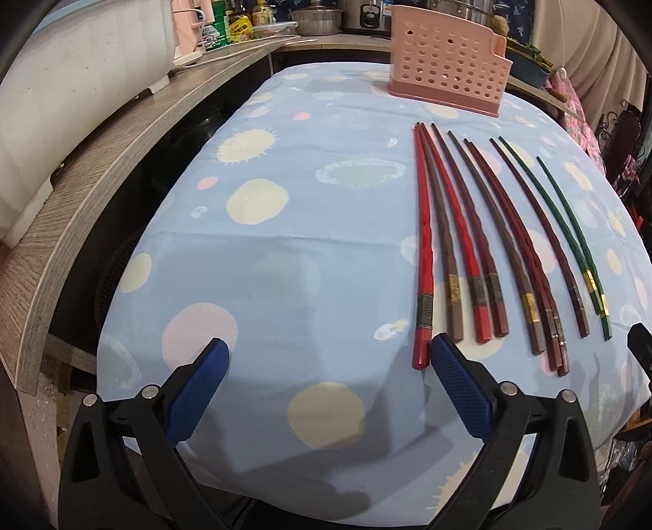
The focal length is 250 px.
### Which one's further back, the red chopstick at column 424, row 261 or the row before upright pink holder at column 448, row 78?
Farther: the row before upright pink holder

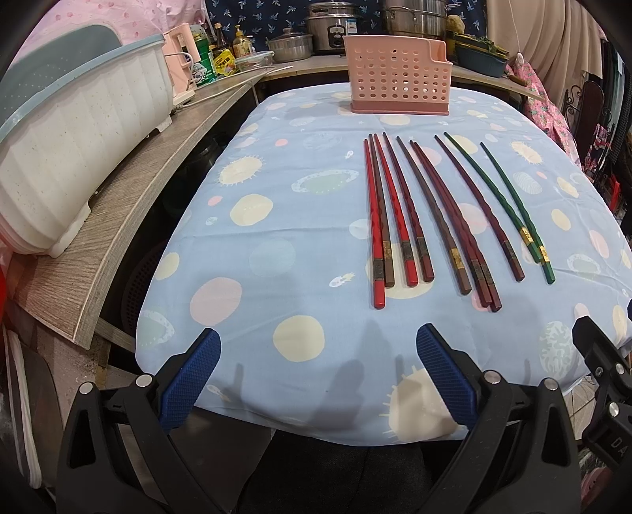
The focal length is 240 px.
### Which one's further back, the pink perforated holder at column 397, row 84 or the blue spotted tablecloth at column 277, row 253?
Farther: the pink perforated holder

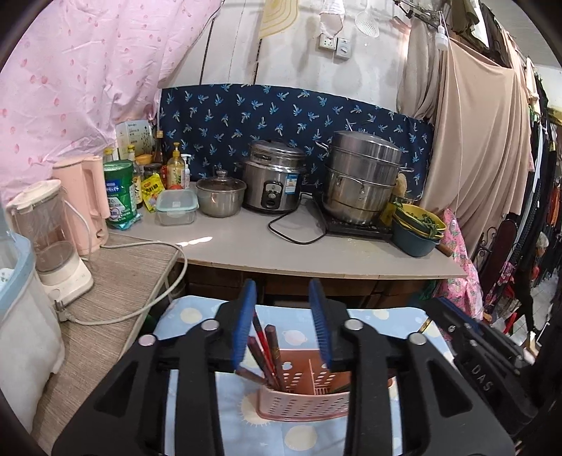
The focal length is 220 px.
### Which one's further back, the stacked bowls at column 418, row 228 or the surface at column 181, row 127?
Farther: the surface at column 181, row 127

